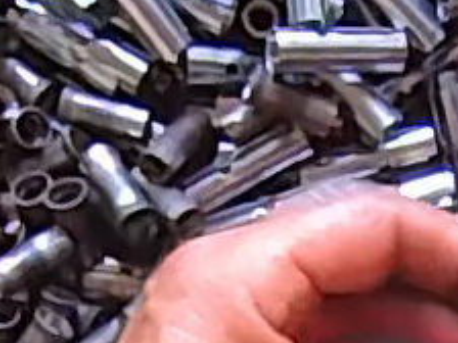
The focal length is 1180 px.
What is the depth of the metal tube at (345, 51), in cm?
31.5
